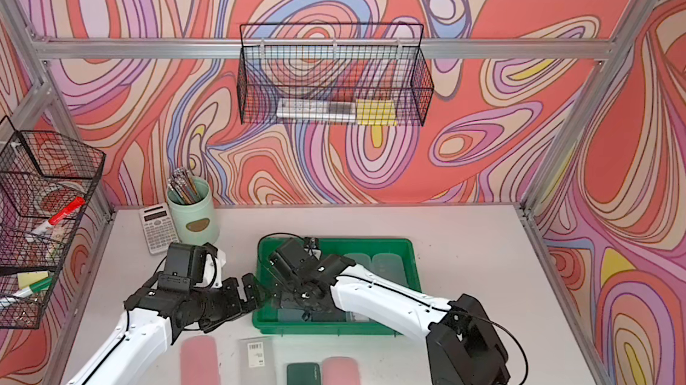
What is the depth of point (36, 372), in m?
0.957
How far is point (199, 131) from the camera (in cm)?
108.7
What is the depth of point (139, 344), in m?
0.535
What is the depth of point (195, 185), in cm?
108.4
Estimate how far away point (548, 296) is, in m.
1.056
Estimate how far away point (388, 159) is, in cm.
116.4
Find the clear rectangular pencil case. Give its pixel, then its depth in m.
(261, 359), 0.919 m
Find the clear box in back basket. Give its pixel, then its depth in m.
(331, 110), 0.837 m
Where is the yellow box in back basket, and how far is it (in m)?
(384, 112), 0.938 m
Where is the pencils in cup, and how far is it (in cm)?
(182, 183), 104.1 cm
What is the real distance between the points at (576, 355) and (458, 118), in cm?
59.6
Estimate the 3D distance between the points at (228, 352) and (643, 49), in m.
1.029
